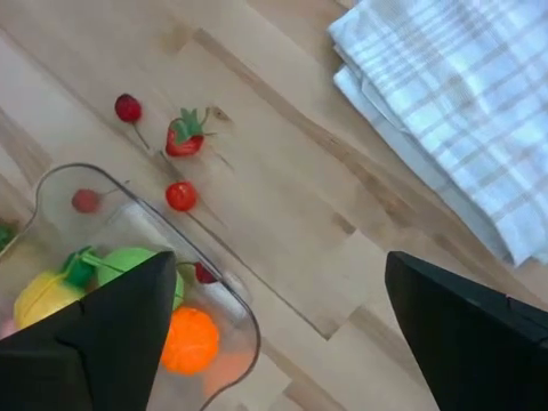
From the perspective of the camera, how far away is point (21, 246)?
0.319 metres

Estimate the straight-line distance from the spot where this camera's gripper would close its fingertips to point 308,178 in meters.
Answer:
0.219

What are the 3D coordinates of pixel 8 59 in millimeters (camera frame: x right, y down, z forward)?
(-247, -135, 330)

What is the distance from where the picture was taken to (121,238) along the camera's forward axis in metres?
0.320

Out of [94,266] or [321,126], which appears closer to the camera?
[94,266]

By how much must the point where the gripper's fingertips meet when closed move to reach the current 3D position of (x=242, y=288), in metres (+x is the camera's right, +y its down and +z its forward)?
(-0.032, 0.053, 0.208)

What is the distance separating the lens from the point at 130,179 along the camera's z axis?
0.323m

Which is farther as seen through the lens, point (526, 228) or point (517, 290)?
point (517, 290)

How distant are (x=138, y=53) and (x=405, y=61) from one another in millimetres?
232

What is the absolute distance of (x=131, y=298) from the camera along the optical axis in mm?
73

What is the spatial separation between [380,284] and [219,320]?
14.0 cm

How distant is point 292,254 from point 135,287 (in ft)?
0.809

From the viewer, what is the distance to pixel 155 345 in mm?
87

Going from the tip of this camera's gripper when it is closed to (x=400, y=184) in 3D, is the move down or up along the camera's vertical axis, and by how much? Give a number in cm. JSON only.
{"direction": "up", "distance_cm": 3.6}

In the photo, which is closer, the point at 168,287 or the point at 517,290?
the point at 168,287

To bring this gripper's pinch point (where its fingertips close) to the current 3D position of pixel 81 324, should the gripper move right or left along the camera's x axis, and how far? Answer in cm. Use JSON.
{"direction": "left", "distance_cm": 3.8}

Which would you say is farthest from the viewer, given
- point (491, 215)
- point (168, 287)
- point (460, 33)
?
point (460, 33)

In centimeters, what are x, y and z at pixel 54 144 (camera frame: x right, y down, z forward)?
(-19.9, -5.5, 32.5)

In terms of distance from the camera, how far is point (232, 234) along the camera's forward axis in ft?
1.051

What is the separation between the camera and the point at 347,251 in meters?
0.320

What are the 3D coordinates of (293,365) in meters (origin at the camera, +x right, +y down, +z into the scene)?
(0.016, 0.135, 0.314)

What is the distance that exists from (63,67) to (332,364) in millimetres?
356

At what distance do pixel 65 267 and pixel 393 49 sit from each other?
0.322 meters

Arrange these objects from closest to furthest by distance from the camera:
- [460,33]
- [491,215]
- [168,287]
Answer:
1. [168,287]
2. [491,215]
3. [460,33]

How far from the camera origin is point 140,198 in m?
0.322

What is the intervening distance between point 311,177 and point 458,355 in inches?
9.86

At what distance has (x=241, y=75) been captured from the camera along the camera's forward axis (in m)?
0.328
